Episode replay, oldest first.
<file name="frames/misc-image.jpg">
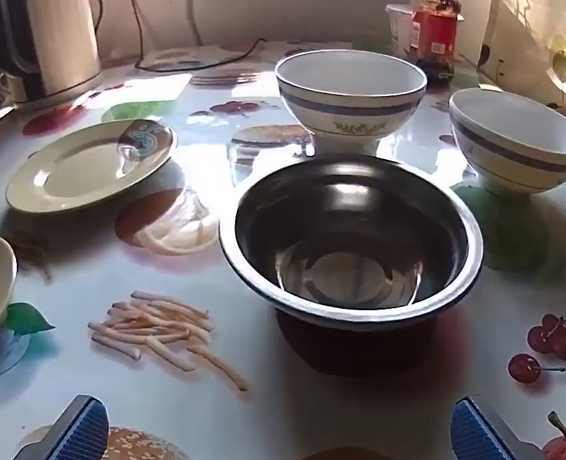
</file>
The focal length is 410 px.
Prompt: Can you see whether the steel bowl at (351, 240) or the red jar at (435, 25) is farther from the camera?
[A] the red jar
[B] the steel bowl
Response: A

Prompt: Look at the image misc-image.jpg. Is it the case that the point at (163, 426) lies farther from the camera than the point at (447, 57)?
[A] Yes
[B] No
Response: B

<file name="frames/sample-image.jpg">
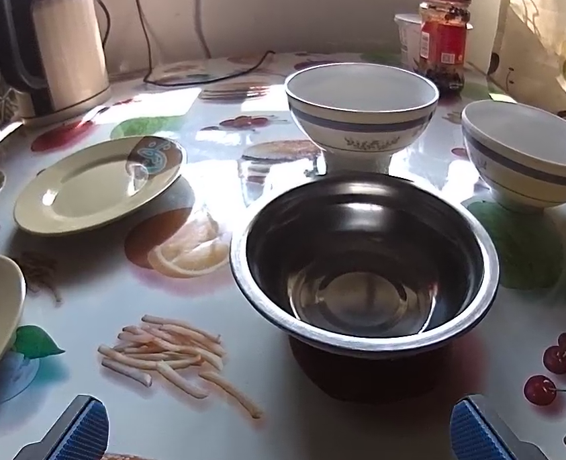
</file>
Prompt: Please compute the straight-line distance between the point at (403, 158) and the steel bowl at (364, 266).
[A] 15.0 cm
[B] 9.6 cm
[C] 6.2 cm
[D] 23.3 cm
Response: A

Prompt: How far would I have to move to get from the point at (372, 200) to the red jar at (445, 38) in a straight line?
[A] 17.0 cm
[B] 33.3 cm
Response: B

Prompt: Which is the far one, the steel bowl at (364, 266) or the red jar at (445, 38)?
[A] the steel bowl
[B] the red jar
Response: B

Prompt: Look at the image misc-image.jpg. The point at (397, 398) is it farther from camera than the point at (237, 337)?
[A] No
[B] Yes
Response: A

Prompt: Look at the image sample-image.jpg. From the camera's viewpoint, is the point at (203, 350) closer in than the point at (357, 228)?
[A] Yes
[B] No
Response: A

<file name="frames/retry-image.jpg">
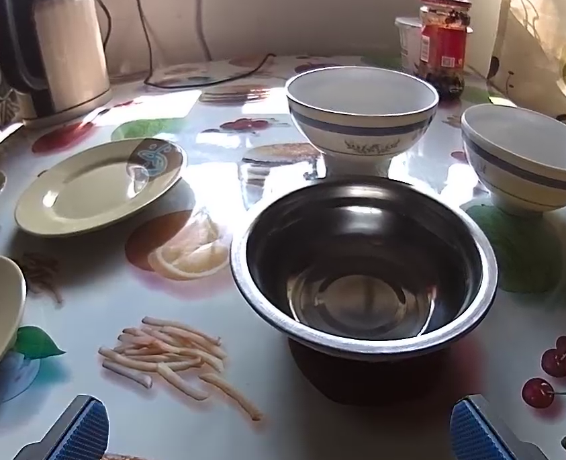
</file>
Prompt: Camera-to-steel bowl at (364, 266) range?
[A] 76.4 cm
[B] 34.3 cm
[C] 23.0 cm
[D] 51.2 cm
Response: C

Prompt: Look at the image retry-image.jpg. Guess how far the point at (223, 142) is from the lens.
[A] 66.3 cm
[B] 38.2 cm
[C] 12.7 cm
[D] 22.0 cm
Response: B

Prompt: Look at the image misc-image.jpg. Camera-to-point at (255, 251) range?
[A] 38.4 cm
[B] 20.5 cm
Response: B

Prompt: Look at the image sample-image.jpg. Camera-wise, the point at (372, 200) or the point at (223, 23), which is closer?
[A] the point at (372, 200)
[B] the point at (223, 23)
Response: A

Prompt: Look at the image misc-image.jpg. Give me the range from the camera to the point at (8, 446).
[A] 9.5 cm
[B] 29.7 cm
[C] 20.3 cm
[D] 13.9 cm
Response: D

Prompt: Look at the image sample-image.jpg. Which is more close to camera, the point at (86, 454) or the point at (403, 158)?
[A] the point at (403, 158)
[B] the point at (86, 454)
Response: B

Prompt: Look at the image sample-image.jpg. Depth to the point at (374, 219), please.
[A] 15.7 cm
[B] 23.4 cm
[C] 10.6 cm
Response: B

